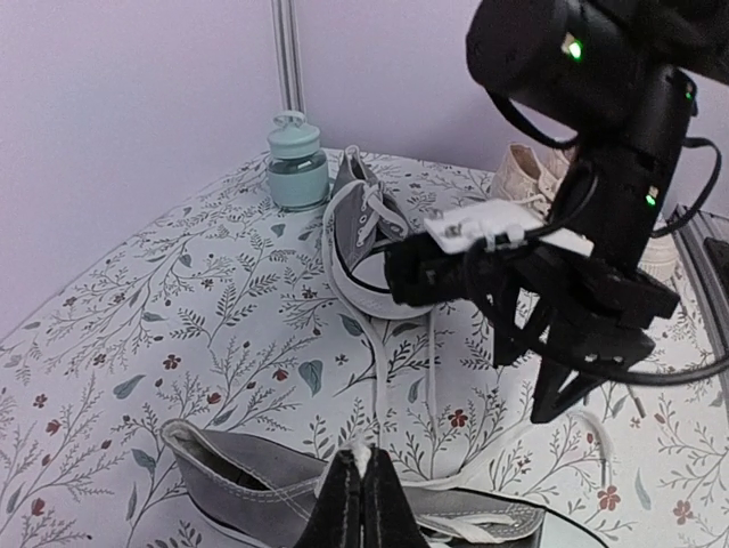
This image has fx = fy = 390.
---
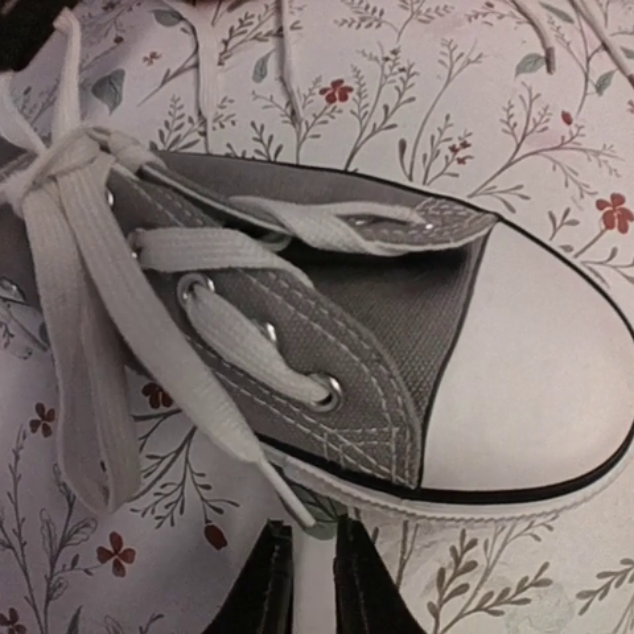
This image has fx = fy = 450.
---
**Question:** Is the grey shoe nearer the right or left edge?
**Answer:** right

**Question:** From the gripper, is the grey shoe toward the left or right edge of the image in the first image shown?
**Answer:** left

